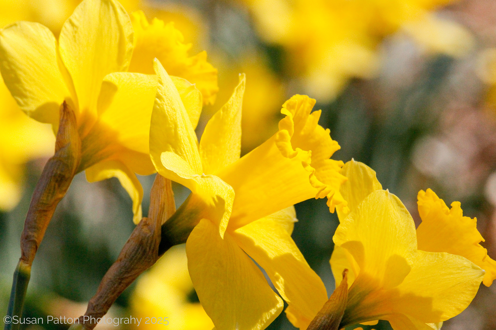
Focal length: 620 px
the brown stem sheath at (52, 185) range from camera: 18.7 centimeters
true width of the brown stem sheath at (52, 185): 0.9 centimeters
